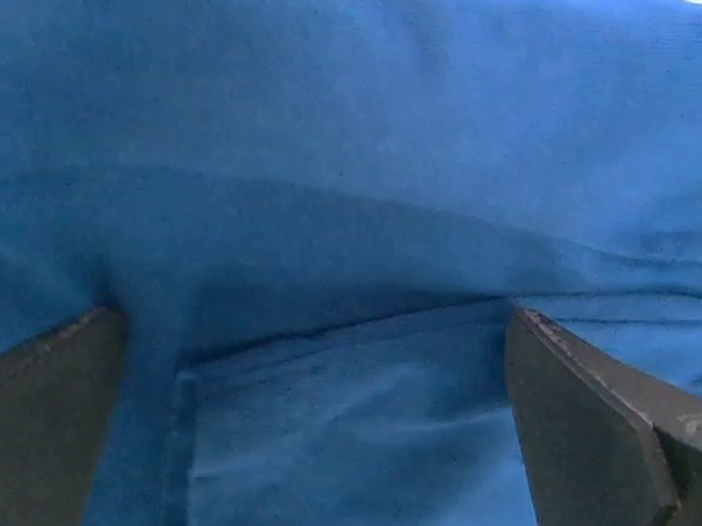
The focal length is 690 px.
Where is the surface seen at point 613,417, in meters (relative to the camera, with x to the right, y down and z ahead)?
(0.034, 0.020, 0.091)

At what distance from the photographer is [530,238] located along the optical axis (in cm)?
14.4

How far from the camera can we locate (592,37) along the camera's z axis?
0.414 feet

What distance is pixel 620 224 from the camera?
0.147m

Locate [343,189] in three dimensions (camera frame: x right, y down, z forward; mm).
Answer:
(-1, -14, 131)

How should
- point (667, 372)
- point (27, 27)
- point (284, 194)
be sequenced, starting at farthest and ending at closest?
point (667, 372) → point (284, 194) → point (27, 27)

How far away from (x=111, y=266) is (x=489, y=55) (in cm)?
8.2

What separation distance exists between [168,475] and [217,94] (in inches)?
3.51

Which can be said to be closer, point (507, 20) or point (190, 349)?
point (507, 20)

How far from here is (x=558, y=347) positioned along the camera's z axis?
0.117 meters

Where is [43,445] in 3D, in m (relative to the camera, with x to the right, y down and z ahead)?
(-0.050, 0.030, 0.112)

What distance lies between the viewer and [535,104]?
0.424 feet

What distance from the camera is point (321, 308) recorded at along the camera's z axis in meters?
0.148

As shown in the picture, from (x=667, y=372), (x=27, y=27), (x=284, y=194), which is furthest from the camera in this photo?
(x=667, y=372)

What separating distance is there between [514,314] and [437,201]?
2.9cm

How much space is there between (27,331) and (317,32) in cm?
8.4

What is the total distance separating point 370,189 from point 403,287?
0.084ft

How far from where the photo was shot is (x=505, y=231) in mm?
142

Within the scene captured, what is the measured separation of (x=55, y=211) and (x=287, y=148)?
4.4 cm

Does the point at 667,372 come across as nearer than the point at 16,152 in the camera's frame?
No

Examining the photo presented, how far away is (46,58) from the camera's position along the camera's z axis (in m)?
0.108

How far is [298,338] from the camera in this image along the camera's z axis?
0.149 meters
